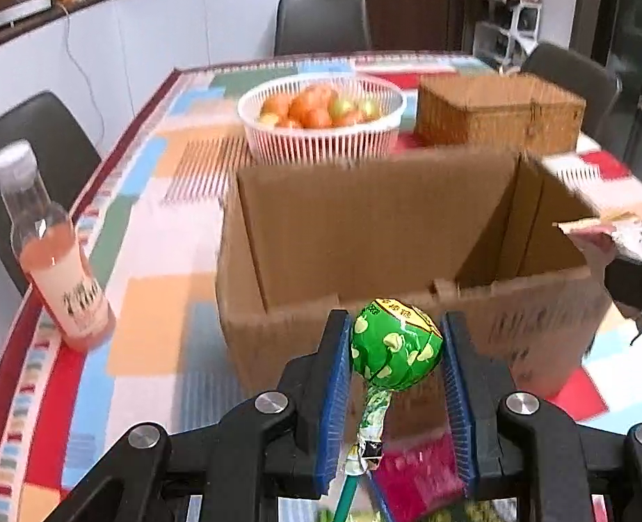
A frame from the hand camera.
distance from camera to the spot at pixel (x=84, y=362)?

around 0.36 m

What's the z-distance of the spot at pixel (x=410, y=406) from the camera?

around 0.26 m

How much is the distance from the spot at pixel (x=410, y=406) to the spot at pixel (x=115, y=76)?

around 1.95 m

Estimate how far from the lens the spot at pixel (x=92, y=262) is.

around 0.47 m

